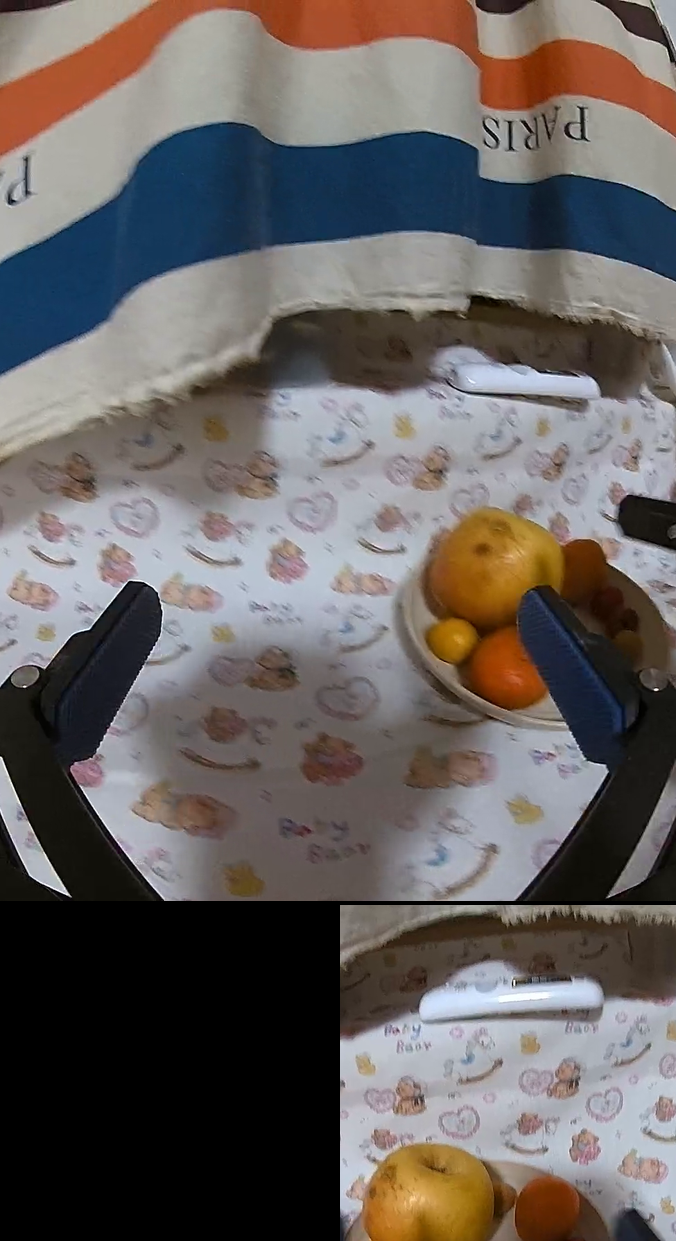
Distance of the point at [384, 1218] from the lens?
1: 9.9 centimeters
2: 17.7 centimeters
2
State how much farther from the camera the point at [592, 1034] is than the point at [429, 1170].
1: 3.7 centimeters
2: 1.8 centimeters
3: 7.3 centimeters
3
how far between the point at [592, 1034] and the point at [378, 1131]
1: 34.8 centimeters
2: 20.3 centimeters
2
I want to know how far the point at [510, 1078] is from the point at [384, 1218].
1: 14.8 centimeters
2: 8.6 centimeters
1
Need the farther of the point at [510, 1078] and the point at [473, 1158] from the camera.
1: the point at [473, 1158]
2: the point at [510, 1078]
2
